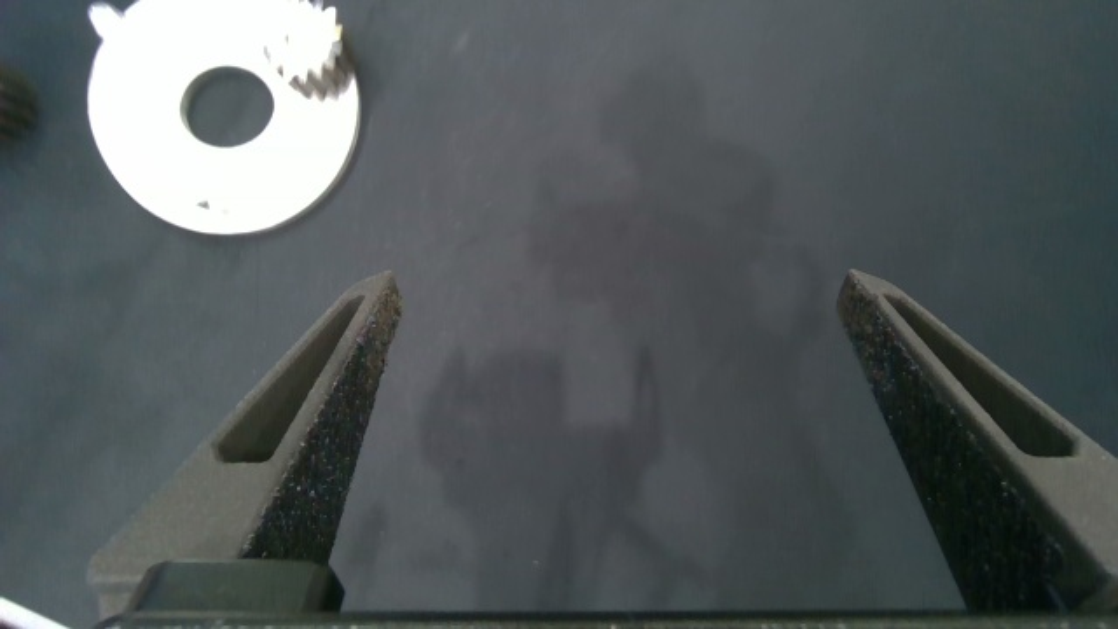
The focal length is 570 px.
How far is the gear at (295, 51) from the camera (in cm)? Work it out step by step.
Actual size ≈ 3.9 cm
Edge pixels: (270, 59), (341, 39)
Size in the image = sqrt((341 - 270)^2 + (59 - 39)^2) = 74 px
Distance from the camera = focal length * actual size / size in the image = 570 * 3.9 / 74 = 30.0 cm
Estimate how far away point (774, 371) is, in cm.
32.8
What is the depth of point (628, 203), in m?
0.326
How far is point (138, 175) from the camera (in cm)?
30.0
